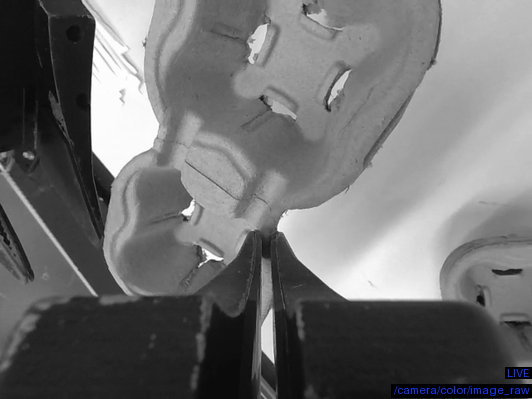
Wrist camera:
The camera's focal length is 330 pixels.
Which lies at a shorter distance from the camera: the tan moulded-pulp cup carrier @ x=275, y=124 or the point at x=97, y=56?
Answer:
the tan moulded-pulp cup carrier @ x=275, y=124
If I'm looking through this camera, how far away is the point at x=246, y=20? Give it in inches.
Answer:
4.9 inches
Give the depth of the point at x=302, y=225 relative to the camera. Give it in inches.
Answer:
14.7 inches
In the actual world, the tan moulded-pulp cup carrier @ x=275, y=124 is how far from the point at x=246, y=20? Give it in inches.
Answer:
1.6 inches
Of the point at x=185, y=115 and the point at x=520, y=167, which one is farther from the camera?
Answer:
the point at x=520, y=167
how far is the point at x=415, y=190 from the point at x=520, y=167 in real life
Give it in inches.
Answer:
3.6 inches
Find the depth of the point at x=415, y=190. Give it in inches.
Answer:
12.9 inches
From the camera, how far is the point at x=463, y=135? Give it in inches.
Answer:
12.1 inches
